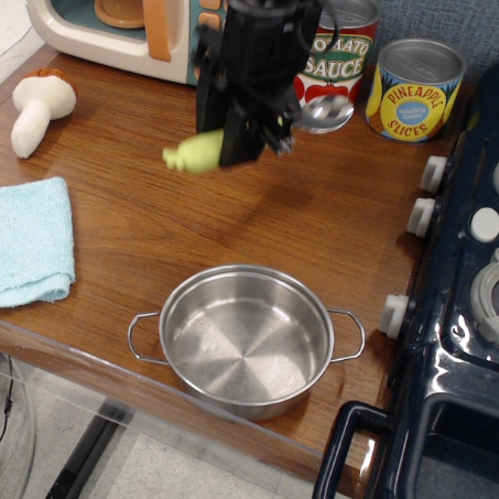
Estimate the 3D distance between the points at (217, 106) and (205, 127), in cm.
1.6
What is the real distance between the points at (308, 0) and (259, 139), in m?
0.089
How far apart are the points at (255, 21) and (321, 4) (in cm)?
4.2
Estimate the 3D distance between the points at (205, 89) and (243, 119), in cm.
4.2
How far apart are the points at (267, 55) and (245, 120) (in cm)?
3.8
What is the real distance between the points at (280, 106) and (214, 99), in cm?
6.3
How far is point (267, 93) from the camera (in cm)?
37.5
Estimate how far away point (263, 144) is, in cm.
41.9
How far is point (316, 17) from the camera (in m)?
0.372
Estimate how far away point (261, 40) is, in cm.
36.3
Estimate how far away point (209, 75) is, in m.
0.408
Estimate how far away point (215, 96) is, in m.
0.418
